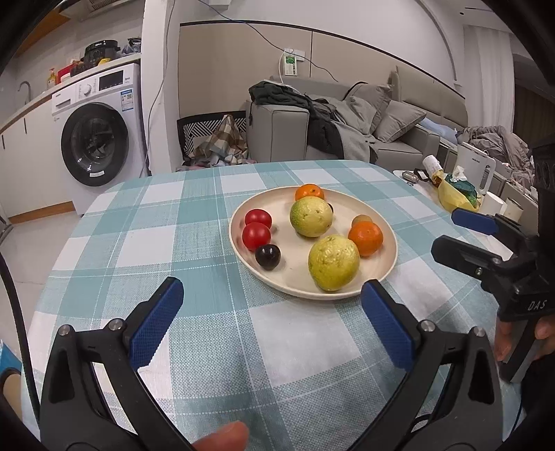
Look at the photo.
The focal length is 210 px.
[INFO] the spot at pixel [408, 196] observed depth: 18 inches
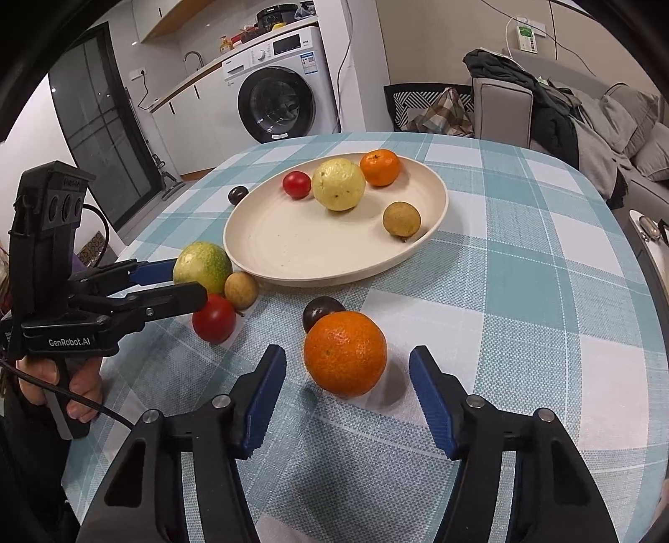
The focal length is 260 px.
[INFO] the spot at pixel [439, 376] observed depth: 3 inches
